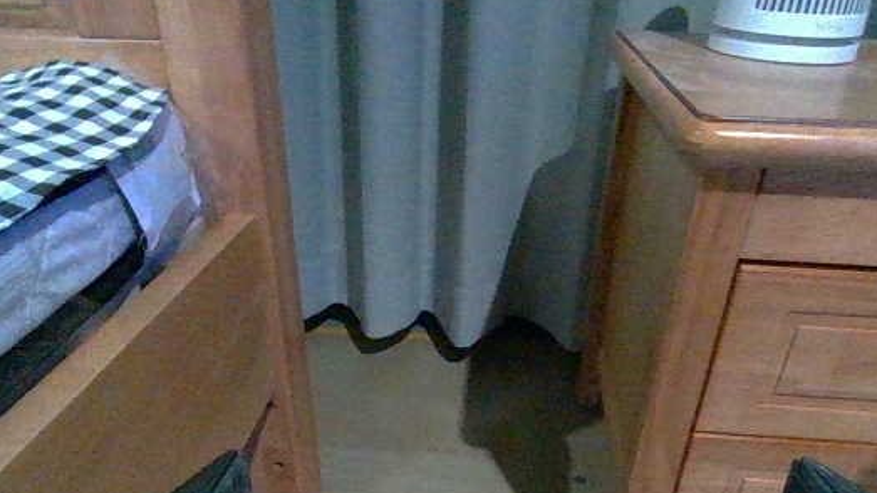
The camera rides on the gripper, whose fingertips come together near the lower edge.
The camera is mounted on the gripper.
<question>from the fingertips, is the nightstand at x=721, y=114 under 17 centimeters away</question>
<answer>No</answer>
